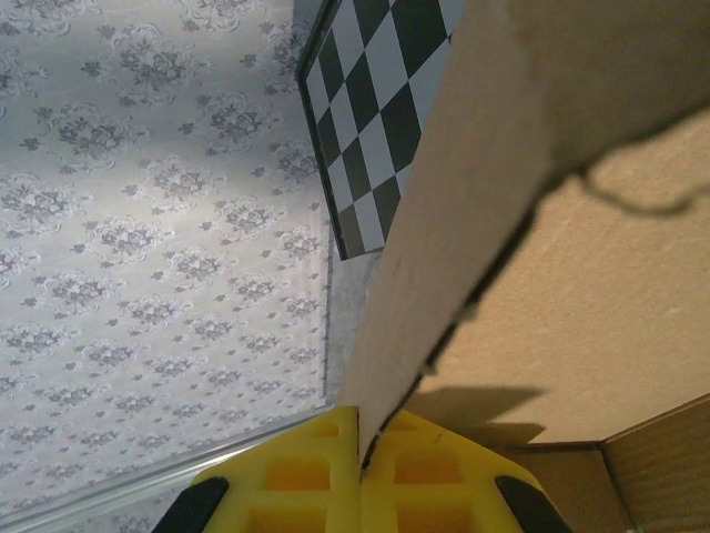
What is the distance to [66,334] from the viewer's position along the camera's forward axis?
51.0 cm

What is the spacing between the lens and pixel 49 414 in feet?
1.90

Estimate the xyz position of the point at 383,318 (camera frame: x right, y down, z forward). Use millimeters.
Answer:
(5, 10, 81)

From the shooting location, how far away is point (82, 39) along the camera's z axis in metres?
0.34

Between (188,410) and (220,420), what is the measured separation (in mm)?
71

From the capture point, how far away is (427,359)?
0.187 feet

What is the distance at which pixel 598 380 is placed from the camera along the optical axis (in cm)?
15.2

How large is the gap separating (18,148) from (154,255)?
0.16m

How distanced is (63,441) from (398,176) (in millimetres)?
655

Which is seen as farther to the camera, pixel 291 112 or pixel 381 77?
pixel 291 112

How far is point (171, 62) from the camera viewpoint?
375 millimetres

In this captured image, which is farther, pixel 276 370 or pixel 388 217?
pixel 276 370

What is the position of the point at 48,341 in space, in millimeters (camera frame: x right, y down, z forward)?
(-363, 88, 505)

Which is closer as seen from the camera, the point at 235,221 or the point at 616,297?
the point at 616,297

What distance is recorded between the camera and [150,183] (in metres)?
0.43

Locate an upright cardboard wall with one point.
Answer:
[498,121]

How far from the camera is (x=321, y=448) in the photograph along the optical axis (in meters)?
0.07

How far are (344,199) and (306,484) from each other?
299 millimetres
